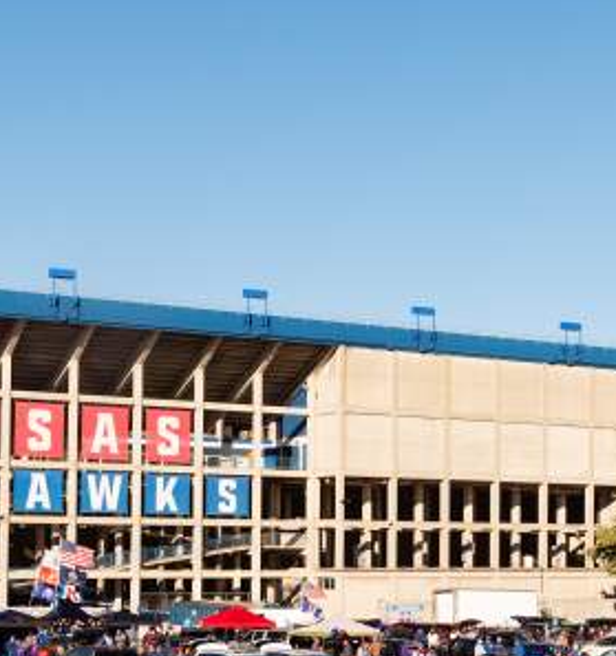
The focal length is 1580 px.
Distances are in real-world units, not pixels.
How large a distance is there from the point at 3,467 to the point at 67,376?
6.64 meters

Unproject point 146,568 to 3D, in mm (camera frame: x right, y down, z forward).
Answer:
(-8036, 11963, 78172)

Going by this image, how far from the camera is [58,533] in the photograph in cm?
7799

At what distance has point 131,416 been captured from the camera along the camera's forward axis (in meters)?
78.2

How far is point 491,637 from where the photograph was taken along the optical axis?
63.4 m

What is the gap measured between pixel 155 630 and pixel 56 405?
22153mm

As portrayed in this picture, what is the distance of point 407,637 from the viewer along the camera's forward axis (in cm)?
6150

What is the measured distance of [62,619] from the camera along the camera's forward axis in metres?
53.4

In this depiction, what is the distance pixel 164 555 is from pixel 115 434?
6.57 m

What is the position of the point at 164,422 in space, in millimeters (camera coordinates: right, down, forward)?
(-7194, 4760, 79314)

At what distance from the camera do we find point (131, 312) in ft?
250

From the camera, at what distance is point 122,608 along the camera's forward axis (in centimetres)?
6959

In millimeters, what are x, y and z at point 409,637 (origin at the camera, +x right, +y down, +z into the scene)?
(3998, 12134, 61472)

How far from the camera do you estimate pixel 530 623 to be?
68963 millimetres

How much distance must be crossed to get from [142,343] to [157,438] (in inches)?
193

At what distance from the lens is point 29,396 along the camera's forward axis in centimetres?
7521
